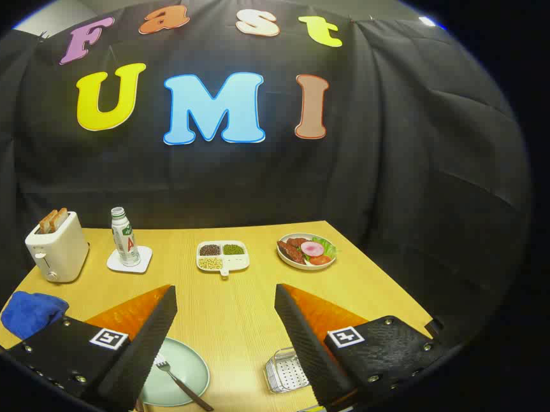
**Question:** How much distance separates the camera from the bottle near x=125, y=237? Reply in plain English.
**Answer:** 399 millimetres or so.

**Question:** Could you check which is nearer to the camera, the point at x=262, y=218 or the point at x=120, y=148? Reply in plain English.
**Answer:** Closer: the point at x=120, y=148

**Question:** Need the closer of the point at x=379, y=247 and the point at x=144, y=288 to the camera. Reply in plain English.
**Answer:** The point at x=144, y=288 sits closer.

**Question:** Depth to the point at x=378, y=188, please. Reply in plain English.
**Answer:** 880 millimetres.

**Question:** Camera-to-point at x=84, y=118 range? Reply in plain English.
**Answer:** Somewhere near 382 millimetres.

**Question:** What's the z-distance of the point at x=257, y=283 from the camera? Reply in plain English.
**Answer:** Approximately 497 millimetres.

